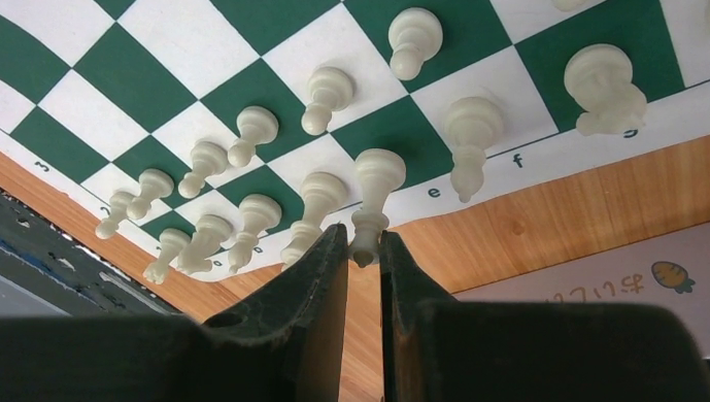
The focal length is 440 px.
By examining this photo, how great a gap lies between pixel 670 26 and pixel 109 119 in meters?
0.206

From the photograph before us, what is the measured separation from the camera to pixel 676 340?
0.032 meters

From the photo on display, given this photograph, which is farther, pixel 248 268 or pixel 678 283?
pixel 248 268

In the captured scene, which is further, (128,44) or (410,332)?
(128,44)

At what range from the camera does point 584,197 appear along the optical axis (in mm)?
164

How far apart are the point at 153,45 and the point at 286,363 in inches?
5.53

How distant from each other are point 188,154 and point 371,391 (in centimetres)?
27.3

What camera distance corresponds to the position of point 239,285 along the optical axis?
0.287 m

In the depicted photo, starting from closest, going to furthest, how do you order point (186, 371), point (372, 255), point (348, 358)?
point (186, 371)
point (372, 255)
point (348, 358)

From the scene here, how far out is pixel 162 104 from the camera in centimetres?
17.9

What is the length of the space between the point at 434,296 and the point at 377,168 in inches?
3.12

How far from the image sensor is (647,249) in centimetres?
16.8

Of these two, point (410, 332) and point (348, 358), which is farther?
point (348, 358)

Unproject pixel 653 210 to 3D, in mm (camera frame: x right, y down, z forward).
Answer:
(113, 4, 160)

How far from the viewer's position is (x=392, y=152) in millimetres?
163

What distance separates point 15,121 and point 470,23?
0.683 feet

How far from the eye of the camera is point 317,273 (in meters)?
0.103

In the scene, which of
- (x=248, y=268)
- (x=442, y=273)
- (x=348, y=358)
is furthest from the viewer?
(x=348, y=358)

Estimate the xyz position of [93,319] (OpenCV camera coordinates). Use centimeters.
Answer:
(-2.0, 0.9, 3.6)

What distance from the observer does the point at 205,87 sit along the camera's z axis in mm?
166

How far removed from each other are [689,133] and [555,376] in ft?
0.463

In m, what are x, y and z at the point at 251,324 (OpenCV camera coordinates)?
(-0.017, 0.020, 0.075)

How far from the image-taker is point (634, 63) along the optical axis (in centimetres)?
12.0
